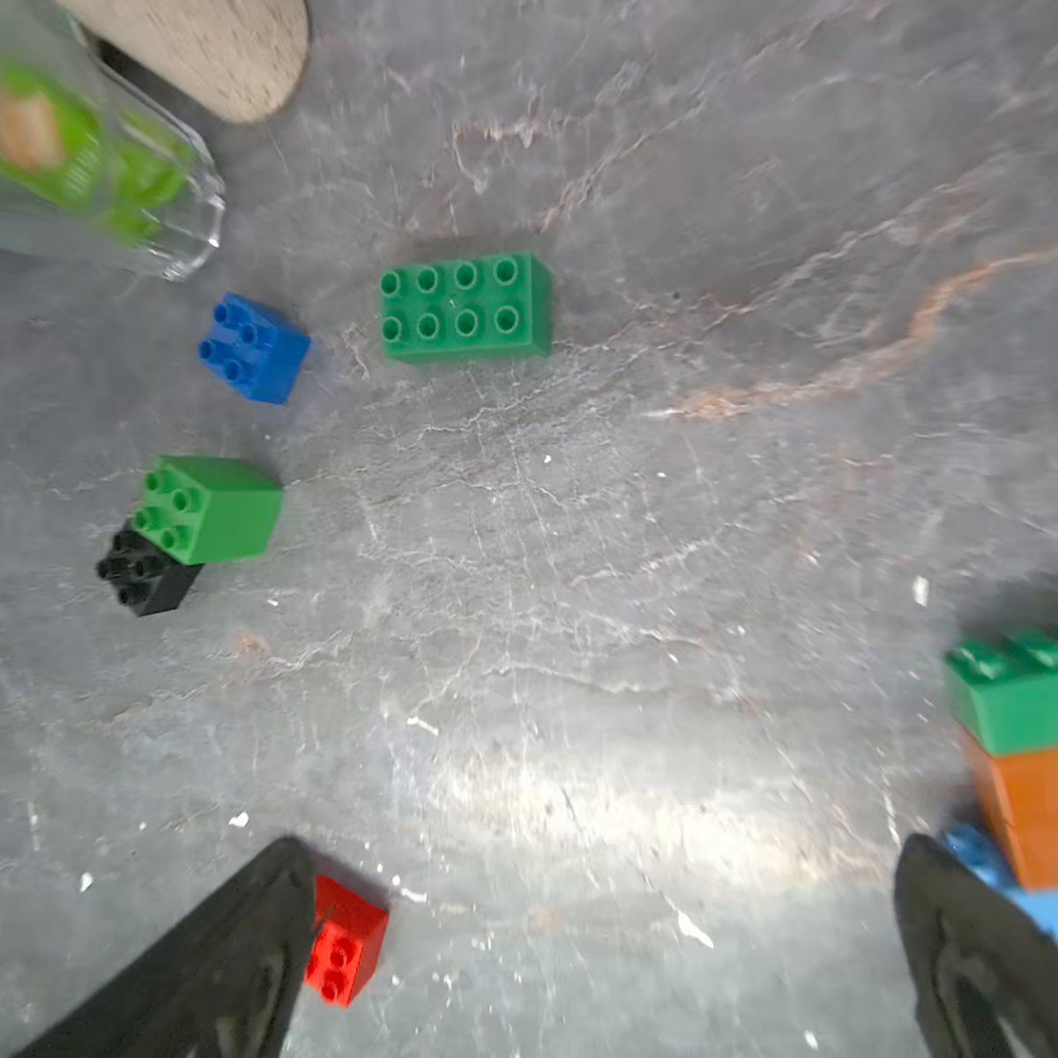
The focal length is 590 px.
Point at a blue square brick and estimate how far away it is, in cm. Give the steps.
Location: (253, 348)
Edge pixels: (236, 391), (270, 308)
Size in the image = sqrt((270 - 236)**2 + (391 - 308)**2) = 90 px
Actual size ~ 3.6 cm
Distance from the camera = focal length * actual size / size in the image = 590 * 3.6 / 90 = 23.6 cm
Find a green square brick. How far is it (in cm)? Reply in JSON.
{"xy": [210, 508], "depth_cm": 24.1}
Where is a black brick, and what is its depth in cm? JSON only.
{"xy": [146, 572], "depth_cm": 26.7}
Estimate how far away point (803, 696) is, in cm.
21.8
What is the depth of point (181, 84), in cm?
23.7
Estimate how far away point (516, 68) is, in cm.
23.3
